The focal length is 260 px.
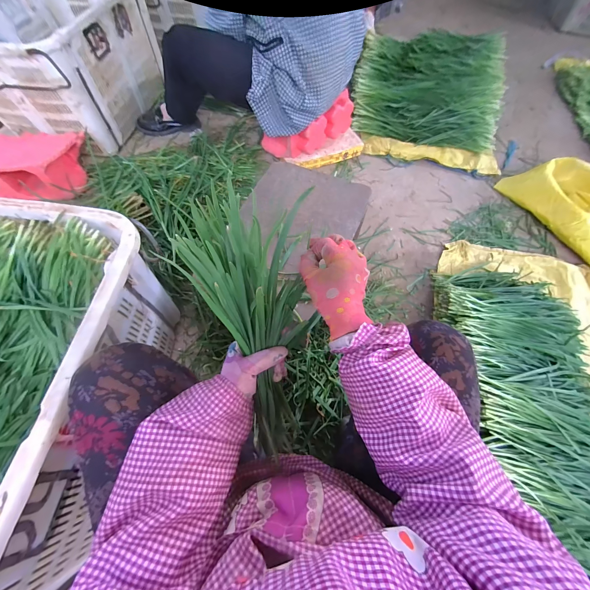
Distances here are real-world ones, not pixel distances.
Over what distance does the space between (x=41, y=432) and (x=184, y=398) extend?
0.555ft

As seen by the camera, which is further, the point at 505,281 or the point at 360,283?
the point at 505,281

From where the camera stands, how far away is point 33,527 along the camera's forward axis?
0.33 metres

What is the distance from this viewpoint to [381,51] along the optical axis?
1241 mm

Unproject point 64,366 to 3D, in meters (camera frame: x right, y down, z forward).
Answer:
(-0.305, 0.095, 0.346)

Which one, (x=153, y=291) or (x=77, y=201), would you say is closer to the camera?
(x=153, y=291)

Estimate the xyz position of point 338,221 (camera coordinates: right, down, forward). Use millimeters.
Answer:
(107, -180, 639)

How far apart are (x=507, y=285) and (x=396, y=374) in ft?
2.42

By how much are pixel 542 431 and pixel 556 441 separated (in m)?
0.04

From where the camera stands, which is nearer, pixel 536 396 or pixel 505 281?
pixel 536 396

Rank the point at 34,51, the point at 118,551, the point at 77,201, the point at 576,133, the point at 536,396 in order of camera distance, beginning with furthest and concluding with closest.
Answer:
the point at 576,133
the point at 77,201
the point at 34,51
the point at 536,396
the point at 118,551

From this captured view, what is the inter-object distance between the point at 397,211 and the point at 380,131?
405 millimetres

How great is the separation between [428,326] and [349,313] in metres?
0.15

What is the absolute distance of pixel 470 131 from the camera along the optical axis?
3.436 feet

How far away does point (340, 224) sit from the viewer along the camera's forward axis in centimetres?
63.8

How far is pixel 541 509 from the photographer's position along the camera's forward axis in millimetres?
484

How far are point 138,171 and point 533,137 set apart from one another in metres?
1.67

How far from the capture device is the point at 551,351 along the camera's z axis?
2.180 ft

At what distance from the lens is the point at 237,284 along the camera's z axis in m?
0.29

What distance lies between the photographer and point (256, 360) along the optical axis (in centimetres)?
33.2

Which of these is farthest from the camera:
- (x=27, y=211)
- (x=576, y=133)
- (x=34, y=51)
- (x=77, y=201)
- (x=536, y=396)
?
(x=576, y=133)

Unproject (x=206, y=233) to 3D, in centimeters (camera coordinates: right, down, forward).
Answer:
(-30.2, -20.9, 89.2)

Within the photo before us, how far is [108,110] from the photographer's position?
958 mm
